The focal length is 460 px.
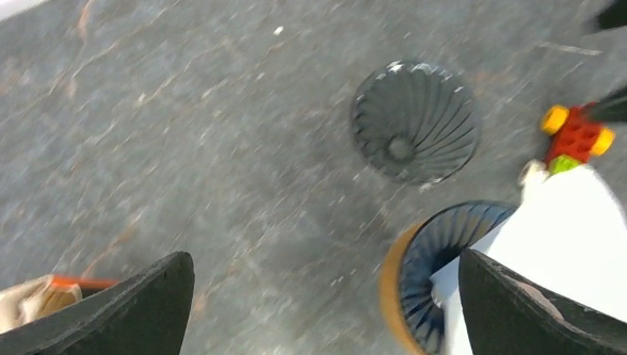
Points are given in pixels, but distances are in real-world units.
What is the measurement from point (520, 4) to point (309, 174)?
0.978 ft

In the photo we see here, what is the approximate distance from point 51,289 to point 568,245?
1.033ft

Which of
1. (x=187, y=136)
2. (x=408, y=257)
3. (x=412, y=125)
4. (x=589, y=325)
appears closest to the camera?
(x=589, y=325)

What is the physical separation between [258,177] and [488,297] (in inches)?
14.08

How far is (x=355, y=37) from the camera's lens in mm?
496

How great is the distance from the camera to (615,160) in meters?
0.457

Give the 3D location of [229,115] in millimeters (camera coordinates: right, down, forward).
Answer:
(-85, -62, 476)

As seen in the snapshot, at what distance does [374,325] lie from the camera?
42.1 cm

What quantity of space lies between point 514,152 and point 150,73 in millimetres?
382

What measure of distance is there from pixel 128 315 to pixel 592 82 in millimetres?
521

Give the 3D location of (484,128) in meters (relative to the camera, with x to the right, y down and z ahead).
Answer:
(0.175, -0.050, 0.468)

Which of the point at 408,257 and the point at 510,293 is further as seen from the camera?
the point at 408,257

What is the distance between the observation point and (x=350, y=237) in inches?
17.42

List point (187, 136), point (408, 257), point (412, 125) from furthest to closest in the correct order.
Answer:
point (187, 136) → point (412, 125) → point (408, 257)

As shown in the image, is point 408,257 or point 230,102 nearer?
point 408,257

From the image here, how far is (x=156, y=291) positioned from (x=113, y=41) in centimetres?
45.3

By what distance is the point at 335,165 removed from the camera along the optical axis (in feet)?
1.511

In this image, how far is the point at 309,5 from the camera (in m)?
0.506

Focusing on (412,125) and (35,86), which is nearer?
(412,125)

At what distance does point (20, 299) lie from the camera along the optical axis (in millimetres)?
311

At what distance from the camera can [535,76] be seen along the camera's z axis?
0.482 meters

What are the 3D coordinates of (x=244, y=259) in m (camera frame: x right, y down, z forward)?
(-0.065, 0.079, 0.439)

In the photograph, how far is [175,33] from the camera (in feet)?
1.643
